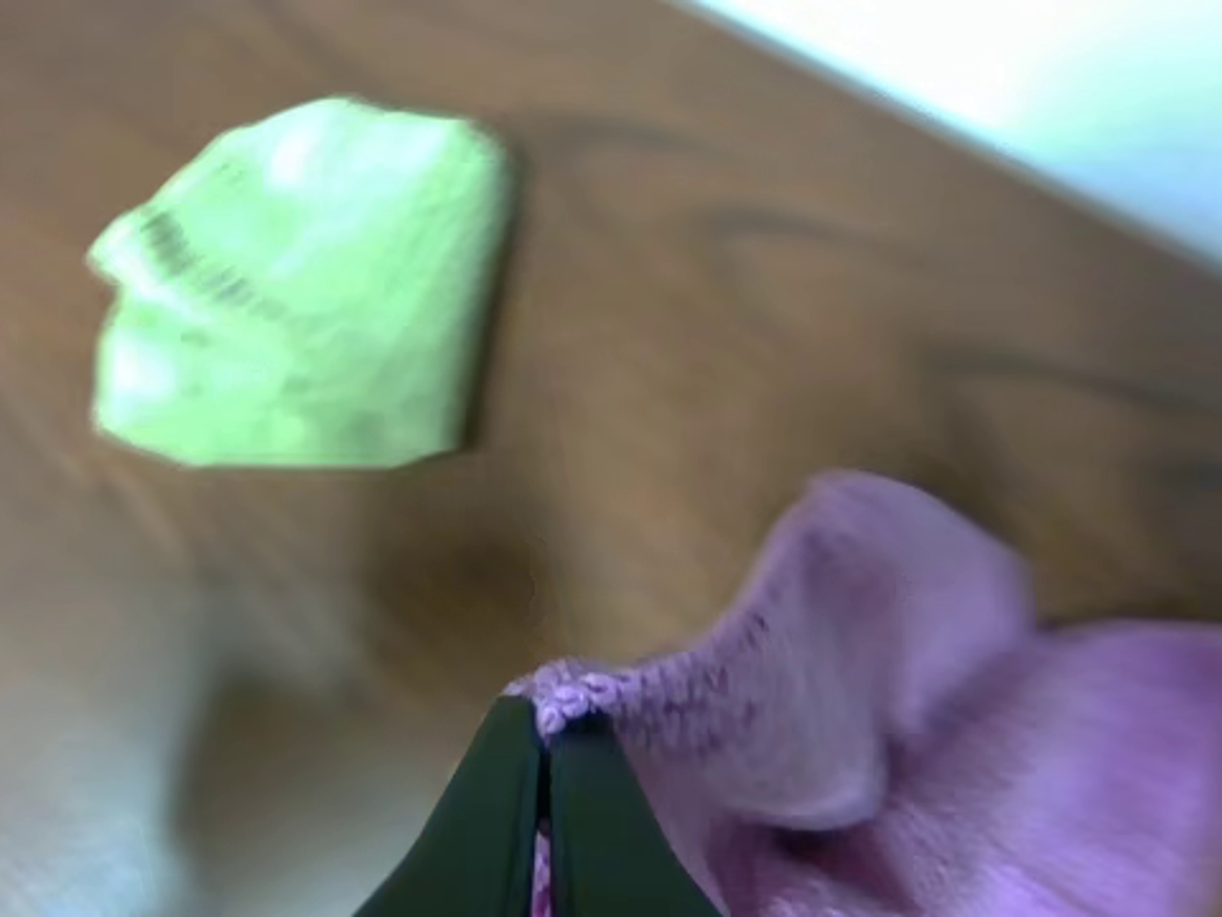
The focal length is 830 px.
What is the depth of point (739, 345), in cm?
34.8
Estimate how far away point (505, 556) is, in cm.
33.2
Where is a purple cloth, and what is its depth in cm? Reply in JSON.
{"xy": [907, 755], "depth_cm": 29.5}
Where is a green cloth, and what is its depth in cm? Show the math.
Position in the image: (296, 268)
Opposite edges: (110, 282), (490, 282)
Apparent span = 490 - 110 = 380 px
Real span: about 15.3 cm
Depth = focal length * real span / apparent span = 830 * 15.3 / 380 = 33.4 cm
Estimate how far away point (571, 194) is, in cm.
37.4
